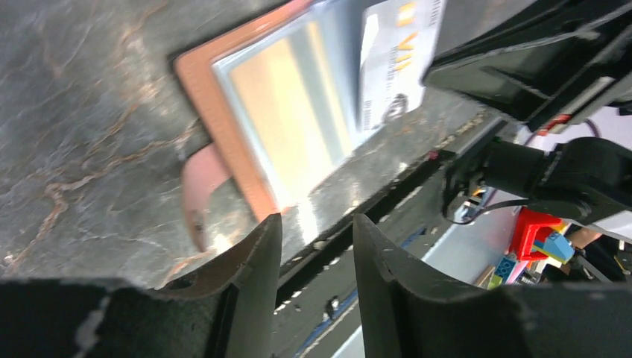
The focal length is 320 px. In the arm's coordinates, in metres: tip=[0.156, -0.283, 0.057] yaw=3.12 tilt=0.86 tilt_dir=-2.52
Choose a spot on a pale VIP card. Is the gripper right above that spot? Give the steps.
Pale VIP card: pixel (402, 22)
Going straight down, the gripper lands at: (264, 191)
Offset right in the picture ≈ 0.081 m
Offset up in the picture ≈ 0.086 m
Picture right, in the arm's axes = (cos(yaw), sin(yaw)) = (cos(3.12), sin(3.12)) = (-1.000, 0.022)
Picture up, in the arm's axes = (-sin(yaw), cos(yaw)) = (-0.022, -1.000)
Move = offset right × picture right + offset up × picture up = 0.081 × (-1.000, 0.022) + 0.086 × (-0.022, -1.000) = (-0.083, -0.084) m
Goal = tip + move = (0.156, -0.283) + (-0.083, -0.084) = (0.073, -0.367) m
Length of the move = √((-0.083)² + (-0.084)²) = 0.118 m
Lined up (within 0.02 m)? 0.118 ≥ 0.02, so no
